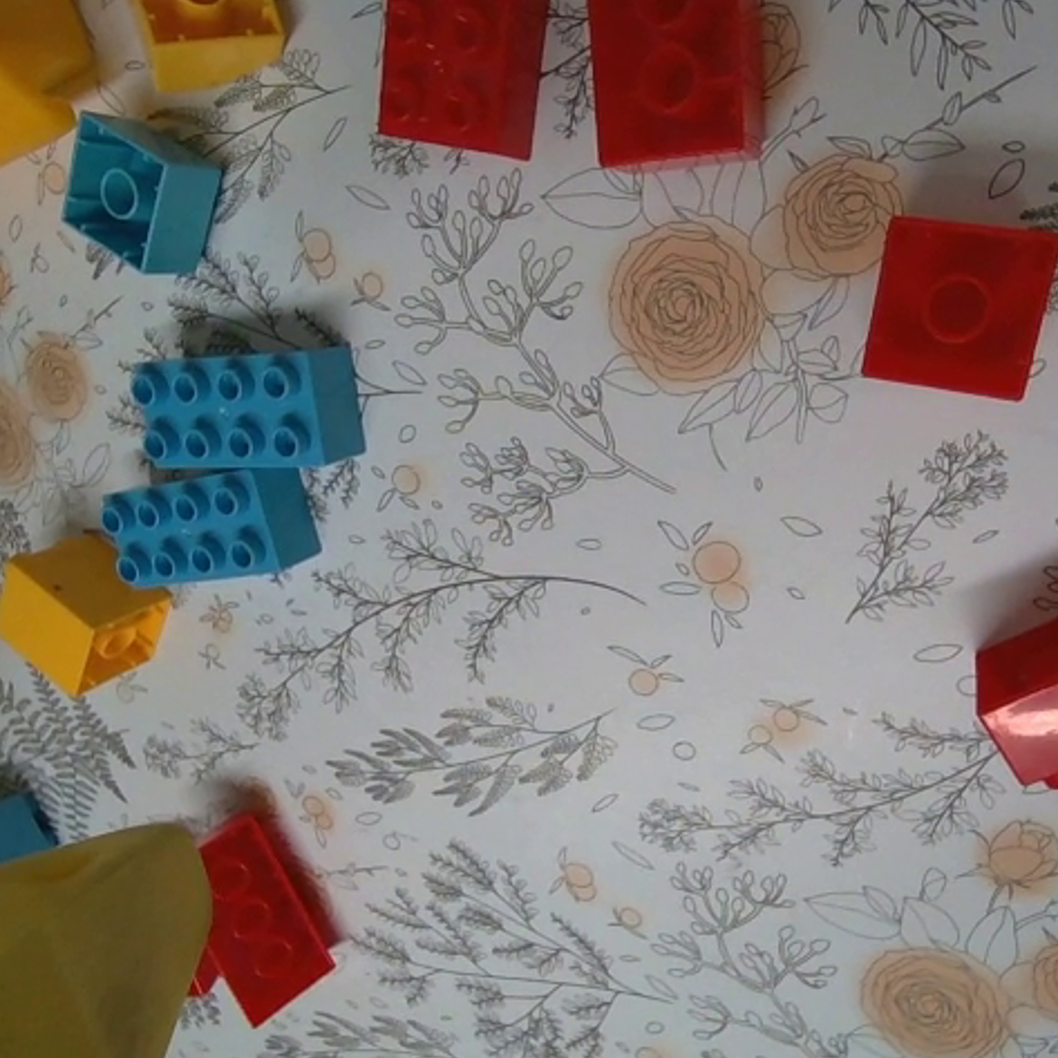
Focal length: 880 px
Compared with the red block seen at (x=962, y=298), which side edge of the frame is the red lego seen at (x=674, y=52) closer to, right or left?
Left.
With x increasing toward the image's left edge, which of the red lego seen at (x=674, y=52) or the red block seen at (x=962, y=298) has the larger x?
The red lego.
If the image is read out row by row starting from the top, is the red lego seen at (x=674, y=52) reached before the red block seen at (x=962, y=298)?
Yes.
Scanning this photo from top to bottom, which of the red lego seen at (x=674, y=52) or the red block seen at (x=962, y=298) do you reach last?
The red block.
